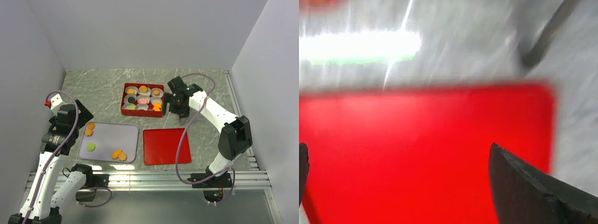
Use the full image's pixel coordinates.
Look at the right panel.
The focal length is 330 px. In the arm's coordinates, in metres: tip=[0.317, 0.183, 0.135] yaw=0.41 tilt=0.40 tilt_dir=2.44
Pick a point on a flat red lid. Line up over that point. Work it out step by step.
Flat red lid: pixel (419, 164)
Going straight down, the gripper lands at: (432, 60)
Error right in the image: about -0.009 m
Error up in the image: about -0.104 m
Image right, in the arm's axes = (cos(yaw), sin(yaw)) = (cos(0.41), sin(0.41)) = (0.917, 0.399)
Image up, in the arm's axes = (-sin(yaw), cos(yaw)) = (-0.399, 0.917)
Move = error right * image right + error up * image up = -0.009 * (0.917, 0.399) + (-0.104) * (-0.399, 0.917) = (0.033, -0.099) m
New position = tip + move = (0.317, 0.183) + (0.033, -0.099) = (0.350, 0.084) m
Length of the move = sqrt(0.033^2 + (-0.099)^2) = 0.104 m
Lined up before moving (within 0.02 m)? 0.104 >= 0.02, so no
